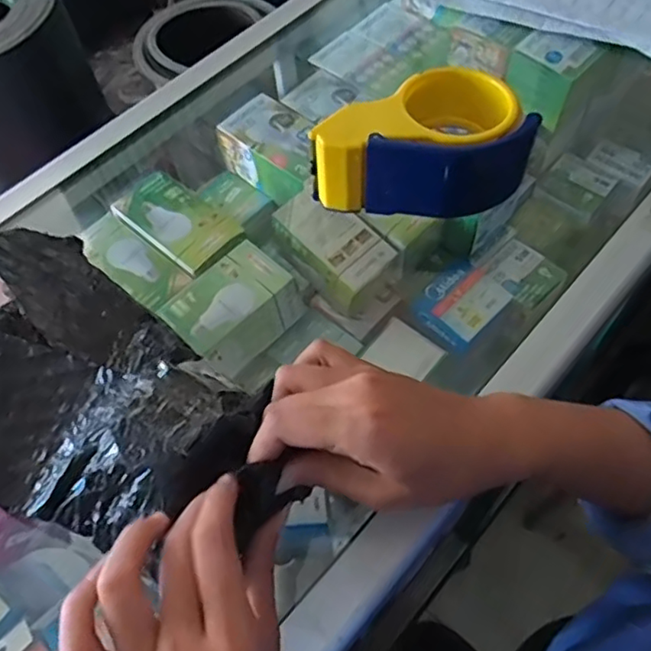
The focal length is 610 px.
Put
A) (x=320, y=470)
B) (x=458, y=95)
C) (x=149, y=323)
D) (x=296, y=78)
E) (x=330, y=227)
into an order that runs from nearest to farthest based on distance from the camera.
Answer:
1. (x=320, y=470)
2. (x=149, y=323)
3. (x=458, y=95)
4. (x=330, y=227)
5. (x=296, y=78)

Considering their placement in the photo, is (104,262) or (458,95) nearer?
(458,95)

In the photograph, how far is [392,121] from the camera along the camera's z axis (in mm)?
390

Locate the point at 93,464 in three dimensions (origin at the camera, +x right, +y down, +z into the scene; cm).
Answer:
(-10.7, 6.4, 28.1)

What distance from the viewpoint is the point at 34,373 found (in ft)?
0.999

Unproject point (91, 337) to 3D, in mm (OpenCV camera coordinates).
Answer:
(-125, 6, 326)

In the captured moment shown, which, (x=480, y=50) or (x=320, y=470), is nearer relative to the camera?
(x=320, y=470)

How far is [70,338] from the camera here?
0.321 m

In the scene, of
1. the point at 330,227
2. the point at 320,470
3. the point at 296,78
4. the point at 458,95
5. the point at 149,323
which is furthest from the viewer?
the point at 296,78

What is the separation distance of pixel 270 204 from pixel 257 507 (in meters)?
0.385

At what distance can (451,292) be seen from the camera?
0.519 m

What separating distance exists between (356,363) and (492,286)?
253mm

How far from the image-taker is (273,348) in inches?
20.58

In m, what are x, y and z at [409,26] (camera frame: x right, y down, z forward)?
(0.091, -0.322, 0.657)

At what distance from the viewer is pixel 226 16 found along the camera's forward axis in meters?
0.683

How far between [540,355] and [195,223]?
0.979 ft

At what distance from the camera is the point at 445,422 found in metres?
0.274

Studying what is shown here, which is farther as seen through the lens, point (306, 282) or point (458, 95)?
point (306, 282)

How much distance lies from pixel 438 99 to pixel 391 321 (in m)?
0.189

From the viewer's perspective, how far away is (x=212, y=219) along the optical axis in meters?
0.522

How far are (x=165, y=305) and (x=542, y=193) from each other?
0.381 metres

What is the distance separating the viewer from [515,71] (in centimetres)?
54.4

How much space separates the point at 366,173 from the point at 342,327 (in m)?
0.175
